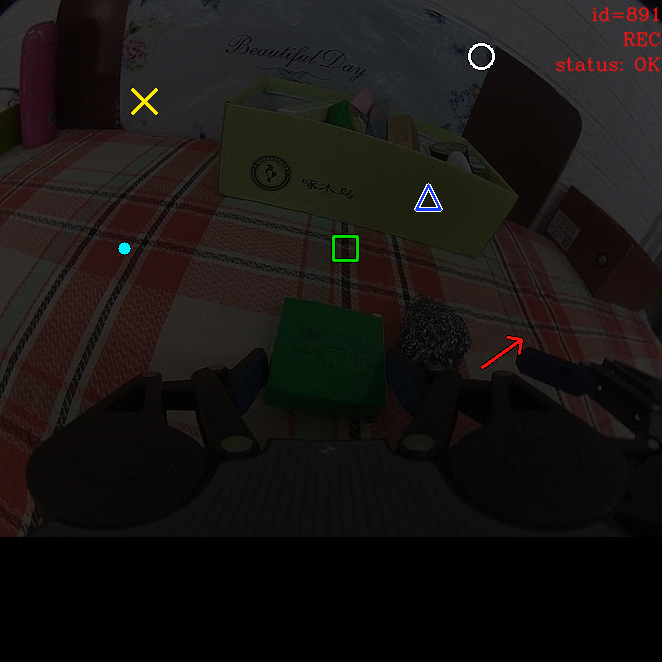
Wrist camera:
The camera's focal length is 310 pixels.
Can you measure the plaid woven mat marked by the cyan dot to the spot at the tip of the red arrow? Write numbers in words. Thirty-four centimetres
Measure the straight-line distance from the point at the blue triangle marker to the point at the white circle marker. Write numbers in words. Twenty-four centimetres
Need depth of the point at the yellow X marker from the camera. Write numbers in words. Thirty-two centimetres
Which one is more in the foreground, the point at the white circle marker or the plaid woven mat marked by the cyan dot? The plaid woven mat marked by the cyan dot
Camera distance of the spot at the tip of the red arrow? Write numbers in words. Twenty-four centimetres
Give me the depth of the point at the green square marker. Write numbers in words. Twenty-five centimetres
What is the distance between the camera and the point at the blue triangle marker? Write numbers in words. Twenty-six centimetres
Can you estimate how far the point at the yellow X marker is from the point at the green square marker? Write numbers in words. Thirty-five centimetres
